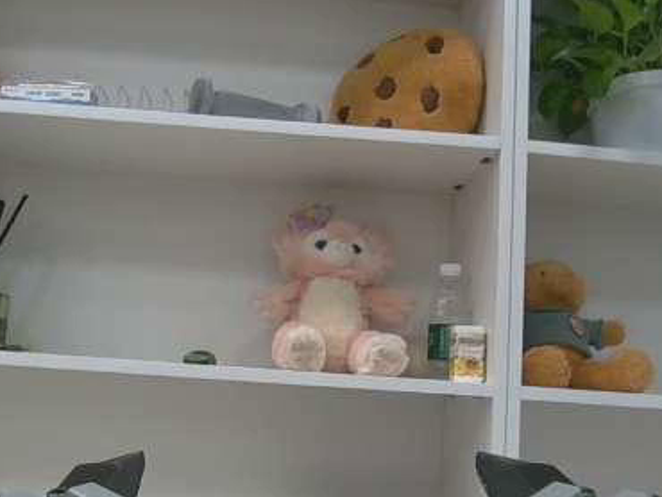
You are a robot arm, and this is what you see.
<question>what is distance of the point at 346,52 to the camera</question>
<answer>approx. 1.27 m</answer>
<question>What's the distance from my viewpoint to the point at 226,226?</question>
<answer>approx. 1.19 m</answer>
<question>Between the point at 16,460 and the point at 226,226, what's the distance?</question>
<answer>approx. 0.51 m</answer>
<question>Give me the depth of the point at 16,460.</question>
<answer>approx. 1.07 m</answer>
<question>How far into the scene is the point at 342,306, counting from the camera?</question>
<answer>approx. 1.05 m</answer>
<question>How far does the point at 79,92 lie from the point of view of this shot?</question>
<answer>approx. 1.05 m</answer>
